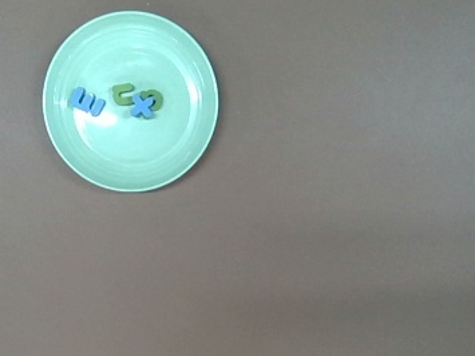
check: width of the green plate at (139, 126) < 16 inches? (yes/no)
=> yes
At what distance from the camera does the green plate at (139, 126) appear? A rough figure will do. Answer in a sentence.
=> The camera sees the green plate at (139, 126) at a depth of 24 inches.
